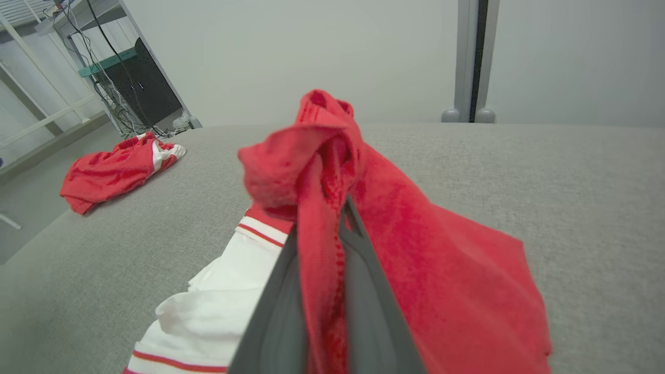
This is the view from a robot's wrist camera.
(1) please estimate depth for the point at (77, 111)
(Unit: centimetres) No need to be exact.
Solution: 224
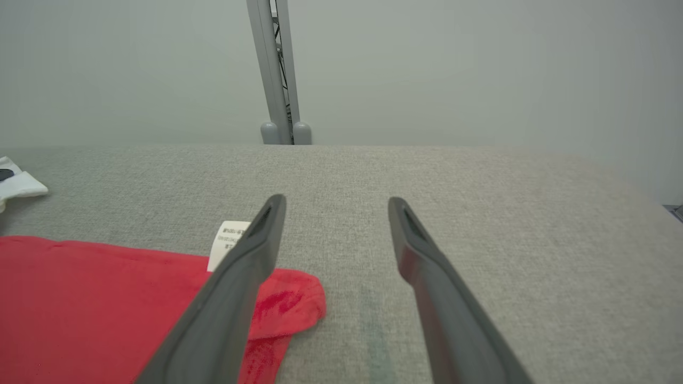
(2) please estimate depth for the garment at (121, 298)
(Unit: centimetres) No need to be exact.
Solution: 14
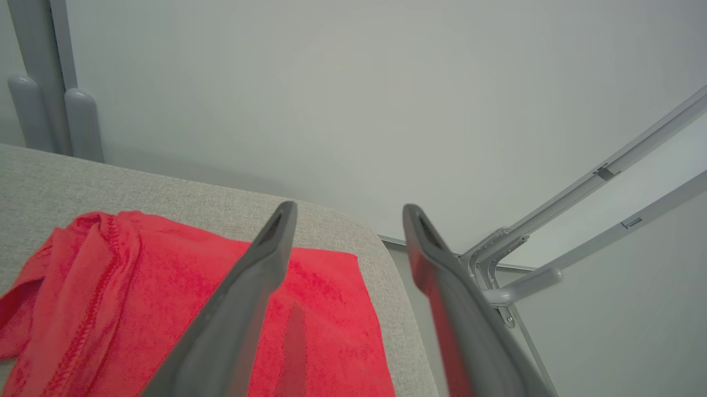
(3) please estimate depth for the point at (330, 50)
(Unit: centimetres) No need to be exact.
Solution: 39
